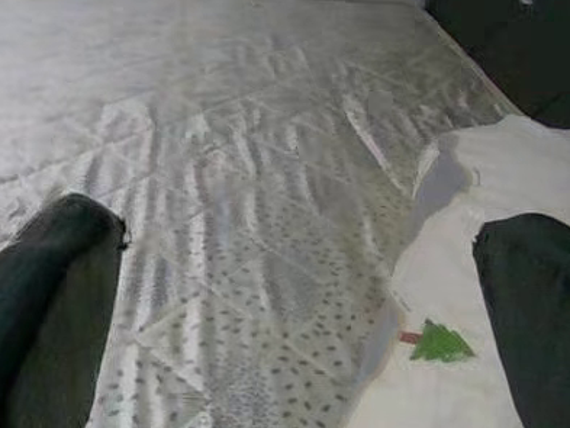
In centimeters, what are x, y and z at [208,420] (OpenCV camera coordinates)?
(-6.5, 17.3, 49.4)

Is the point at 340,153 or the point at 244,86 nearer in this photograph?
the point at 340,153

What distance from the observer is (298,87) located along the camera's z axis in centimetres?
101.8

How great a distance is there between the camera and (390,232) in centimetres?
74.3

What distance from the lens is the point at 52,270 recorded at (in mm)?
72

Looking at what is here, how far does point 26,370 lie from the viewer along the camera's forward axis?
2.45 inches

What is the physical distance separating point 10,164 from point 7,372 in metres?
0.744

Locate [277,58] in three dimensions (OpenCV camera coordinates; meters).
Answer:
(-0.015, -0.294, 1.104)

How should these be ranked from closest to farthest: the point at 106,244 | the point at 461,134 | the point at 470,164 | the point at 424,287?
1. the point at 106,244
2. the point at 424,287
3. the point at 470,164
4. the point at 461,134

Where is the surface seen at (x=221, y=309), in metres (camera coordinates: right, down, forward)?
(-0.065, 0.096, 0.592)

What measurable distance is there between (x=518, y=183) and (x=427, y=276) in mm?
151

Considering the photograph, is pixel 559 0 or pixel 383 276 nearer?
pixel 383 276

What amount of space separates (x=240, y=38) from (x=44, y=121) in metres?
0.476

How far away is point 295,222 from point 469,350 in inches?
13.06

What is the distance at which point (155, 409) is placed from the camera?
493 mm

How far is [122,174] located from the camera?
2.444ft

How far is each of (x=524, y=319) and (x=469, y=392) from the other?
1.110 ft

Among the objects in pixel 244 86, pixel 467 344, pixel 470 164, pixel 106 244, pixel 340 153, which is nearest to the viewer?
pixel 106 244

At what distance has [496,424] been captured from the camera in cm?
38.4

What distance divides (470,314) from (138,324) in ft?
0.994

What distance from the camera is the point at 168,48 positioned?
1069mm

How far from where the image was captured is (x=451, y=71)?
45.85 inches

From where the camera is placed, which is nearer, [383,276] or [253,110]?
[383,276]
